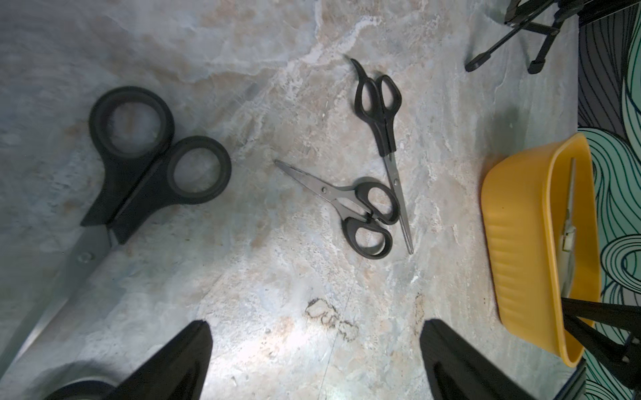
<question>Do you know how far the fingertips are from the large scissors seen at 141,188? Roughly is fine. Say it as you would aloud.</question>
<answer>Ten centimetres</answer>
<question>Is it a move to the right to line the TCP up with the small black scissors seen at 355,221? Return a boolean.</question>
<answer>True</answer>
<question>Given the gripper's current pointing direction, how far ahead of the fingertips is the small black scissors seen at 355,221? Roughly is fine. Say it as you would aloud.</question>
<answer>Nine centimetres</answer>
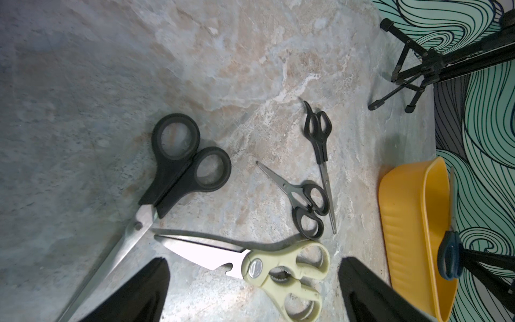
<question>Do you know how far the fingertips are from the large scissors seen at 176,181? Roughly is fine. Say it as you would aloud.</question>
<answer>Eight centimetres</answer>
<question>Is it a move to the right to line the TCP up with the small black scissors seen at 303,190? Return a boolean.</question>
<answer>True</answer>
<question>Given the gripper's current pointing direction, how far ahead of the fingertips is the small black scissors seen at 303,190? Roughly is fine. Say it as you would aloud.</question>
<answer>Eleven centimetres</answer>
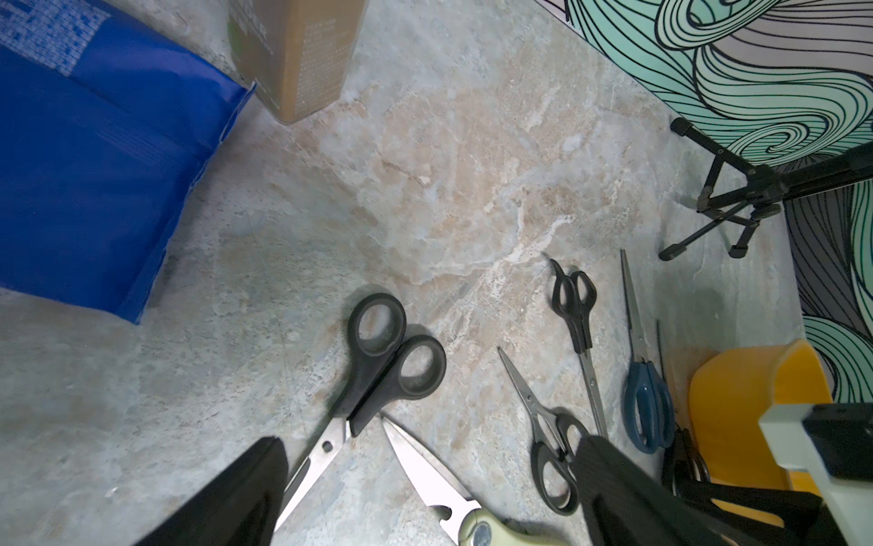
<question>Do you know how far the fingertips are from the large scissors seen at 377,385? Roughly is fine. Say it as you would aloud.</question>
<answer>Seven centimetres</answer>
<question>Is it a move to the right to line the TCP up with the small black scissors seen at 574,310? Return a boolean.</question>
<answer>True</answer>
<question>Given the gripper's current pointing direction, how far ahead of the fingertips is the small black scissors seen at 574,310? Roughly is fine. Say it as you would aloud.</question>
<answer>Fifteen centimetres</answer>
